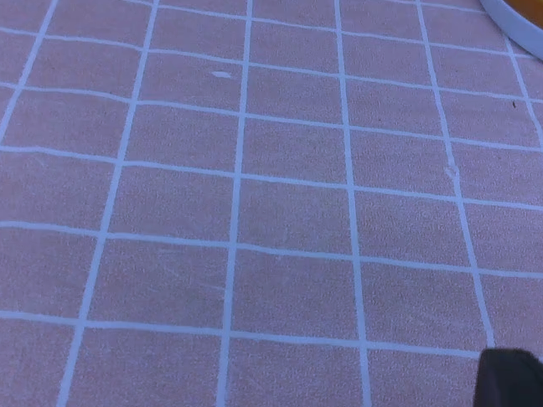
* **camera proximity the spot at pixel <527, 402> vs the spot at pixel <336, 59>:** spot at pixel <527, 402>
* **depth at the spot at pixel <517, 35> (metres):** 0.398
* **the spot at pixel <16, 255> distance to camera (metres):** 0.255
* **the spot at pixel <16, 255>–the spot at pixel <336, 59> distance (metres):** 0.185
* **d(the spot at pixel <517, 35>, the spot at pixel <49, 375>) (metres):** 0.296
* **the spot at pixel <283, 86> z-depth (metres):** 0.347
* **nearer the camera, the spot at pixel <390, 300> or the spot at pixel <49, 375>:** spot at pixel <49, 375>
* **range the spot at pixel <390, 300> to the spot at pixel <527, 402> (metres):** 0.169
